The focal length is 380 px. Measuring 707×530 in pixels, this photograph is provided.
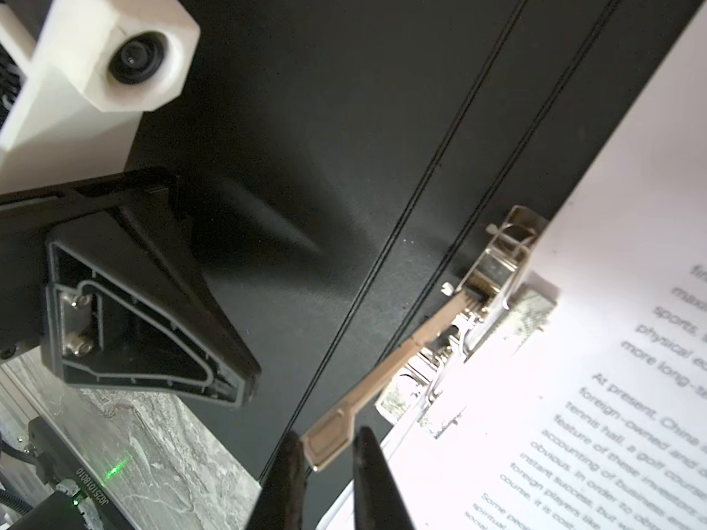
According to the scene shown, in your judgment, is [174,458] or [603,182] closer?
[603,182]

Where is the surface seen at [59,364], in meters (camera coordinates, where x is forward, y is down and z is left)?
(0.135, 0.035, 0.110)

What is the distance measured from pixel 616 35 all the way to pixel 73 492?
1.584ft

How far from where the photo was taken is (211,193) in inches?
6.87

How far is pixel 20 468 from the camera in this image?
1.448 ft

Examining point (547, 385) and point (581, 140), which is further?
point (547, 385)

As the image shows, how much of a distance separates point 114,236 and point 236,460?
165 mm

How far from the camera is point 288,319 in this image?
17.7 cm

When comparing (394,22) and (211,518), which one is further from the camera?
(211,518)

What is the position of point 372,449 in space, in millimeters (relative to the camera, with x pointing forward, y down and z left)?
(87, 38, -4)

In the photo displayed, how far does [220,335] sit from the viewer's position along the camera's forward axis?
0.127 m

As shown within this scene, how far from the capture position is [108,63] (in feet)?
0.314

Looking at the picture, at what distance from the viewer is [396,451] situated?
6.65 inches

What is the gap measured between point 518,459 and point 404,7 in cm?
14.9

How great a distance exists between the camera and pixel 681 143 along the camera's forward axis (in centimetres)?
9.7

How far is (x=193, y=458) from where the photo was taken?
0.848 ft

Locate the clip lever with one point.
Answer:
(386,373)

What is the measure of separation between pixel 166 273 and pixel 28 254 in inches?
1.62
